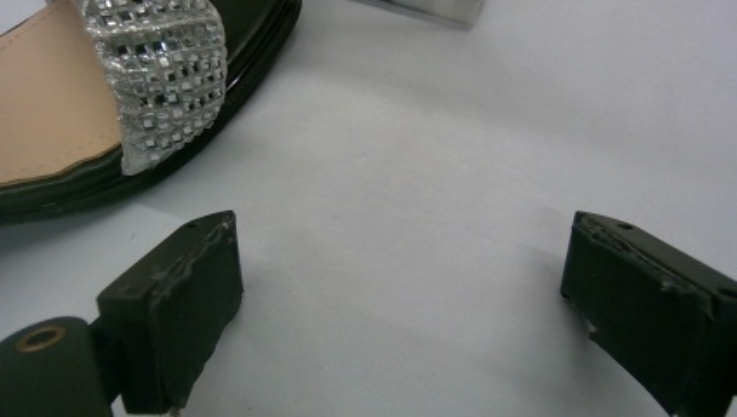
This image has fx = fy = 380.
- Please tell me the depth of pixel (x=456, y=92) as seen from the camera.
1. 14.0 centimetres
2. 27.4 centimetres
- 1.
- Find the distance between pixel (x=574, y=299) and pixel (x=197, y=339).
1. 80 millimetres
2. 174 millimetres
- 1.
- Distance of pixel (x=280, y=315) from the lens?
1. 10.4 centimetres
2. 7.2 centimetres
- 1.
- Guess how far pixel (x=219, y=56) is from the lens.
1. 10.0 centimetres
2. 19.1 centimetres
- 1.
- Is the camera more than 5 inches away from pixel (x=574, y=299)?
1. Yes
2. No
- 2.
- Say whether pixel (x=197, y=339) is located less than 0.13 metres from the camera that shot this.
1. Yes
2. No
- 1.
